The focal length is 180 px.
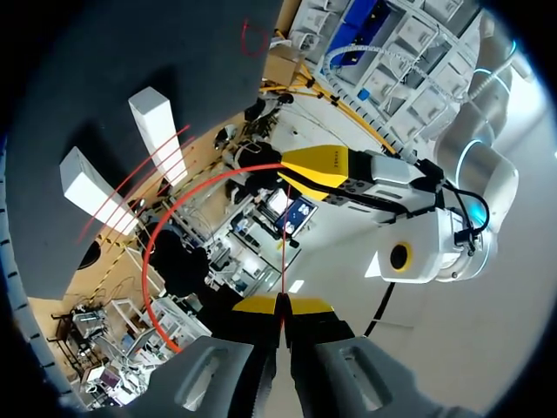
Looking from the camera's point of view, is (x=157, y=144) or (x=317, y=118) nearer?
(x=157, y=144)

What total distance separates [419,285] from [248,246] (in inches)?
204.04

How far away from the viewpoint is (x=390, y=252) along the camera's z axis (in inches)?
6.13

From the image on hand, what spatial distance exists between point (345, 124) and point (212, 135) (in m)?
1.679

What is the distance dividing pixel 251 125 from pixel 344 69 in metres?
1.442

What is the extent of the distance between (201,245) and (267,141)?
6.836 ft

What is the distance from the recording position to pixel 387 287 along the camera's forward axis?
1793mm

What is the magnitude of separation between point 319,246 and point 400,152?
17.760 feet

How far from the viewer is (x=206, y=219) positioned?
353.0cm

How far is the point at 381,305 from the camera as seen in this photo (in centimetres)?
165.8

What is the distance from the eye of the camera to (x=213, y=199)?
3.180m

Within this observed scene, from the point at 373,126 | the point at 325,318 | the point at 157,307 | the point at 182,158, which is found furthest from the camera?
the point at 157,307

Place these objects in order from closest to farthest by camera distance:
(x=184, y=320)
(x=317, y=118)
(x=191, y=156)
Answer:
(x=191, y=156) < (x=317, y=118) < (x=184, y=320)

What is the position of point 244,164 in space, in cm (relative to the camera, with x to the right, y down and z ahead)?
(-40.1, -51.1, 184.1)

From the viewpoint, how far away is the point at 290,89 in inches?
78.93

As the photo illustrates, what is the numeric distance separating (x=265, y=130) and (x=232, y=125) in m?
0.853

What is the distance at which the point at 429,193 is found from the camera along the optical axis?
115mm

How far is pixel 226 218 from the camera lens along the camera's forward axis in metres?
1.920

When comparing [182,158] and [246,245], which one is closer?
[182,158]

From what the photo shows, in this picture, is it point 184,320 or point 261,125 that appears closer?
point 261,125

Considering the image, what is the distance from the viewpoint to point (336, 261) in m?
3.803

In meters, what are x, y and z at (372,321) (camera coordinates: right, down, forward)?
(0.975, 1.182, 1.570)

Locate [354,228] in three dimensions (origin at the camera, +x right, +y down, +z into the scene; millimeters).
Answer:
(1514, 328, 3691)
